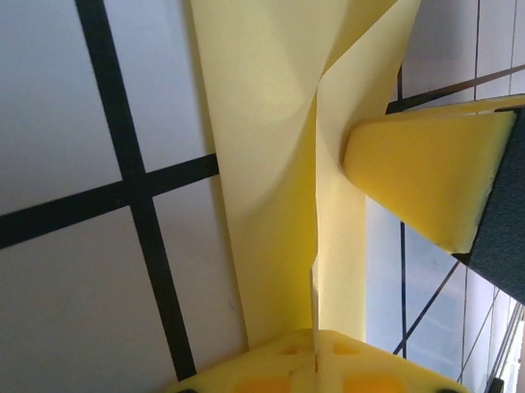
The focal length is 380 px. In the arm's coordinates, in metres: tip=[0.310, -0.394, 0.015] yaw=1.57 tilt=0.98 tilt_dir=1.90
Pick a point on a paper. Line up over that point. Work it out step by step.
Paper: pixel (301, 54)
Where the gripper would land: (292, 341)
Error right in the picture ≈ 0.001 m
Error up in the picture ≈ 0.070 m
Picture right, in the arm's axes = (cos(yaw), sin(yaw)) = (cos(1.57), sin(1.57)) = (0.001, 1.000)
Picture up, in the arm's axes = (-sin(yaw), cos(yaw)) = (-1.000, 0.001)
Move = error right · picture right + error up · picture up = 0.001 · (0.001, 1.000) + 0.070 · (-1.000, 0.001) = (-0.070, 0.001) m
New position = tip + move = (0.310, -0.394) + (-0.070, 0.001) = (0.240, -0.393) m
Length of the move = √((-0.070)² + 0.001²) = 0.070 m
Lined up already (within 0.02 m)? 0.070 ≥ 0.02, so no
